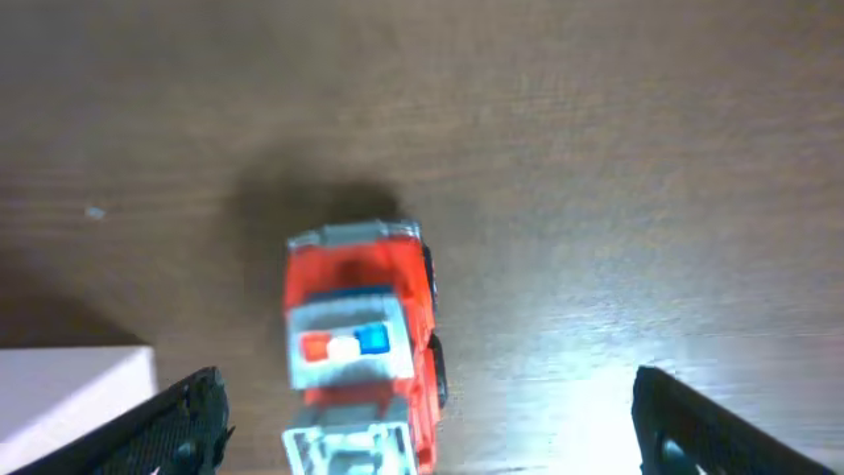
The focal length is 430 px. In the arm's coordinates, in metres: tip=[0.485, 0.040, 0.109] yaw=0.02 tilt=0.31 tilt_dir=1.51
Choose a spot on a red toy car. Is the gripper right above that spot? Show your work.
Red toy car: at (364, 350)
Where the gripper would land: (414, 318)
Offset right in the image ≈ -0.016 m
Offset up in the image ≈ -0.008 m
Image right, in the arm's axes = (cos(yaw), sin(yaw)) = (cos(0.02), sin(0.02)) = (1.000, 0.020)
Image up, in the arm's axes = (-sin(yaw), cos(yaw)) = (-0.020, 1.000)
Move = offset right · image right + offset up · image up = -0.016 · (1.000, 0.020) + (-0.008) · (-0.020, 1.000) = (-0.016, -0.008) m
Goal = tip + move = (0.485, 0.040) + (-0.016, -0.008) = (0.469, 0.032) m
Distance to move = √((-0.016)² + (-0.008)²) = 0.018 m
Lined up (within 0.02 m)? 0.018 < 0.02, so yes
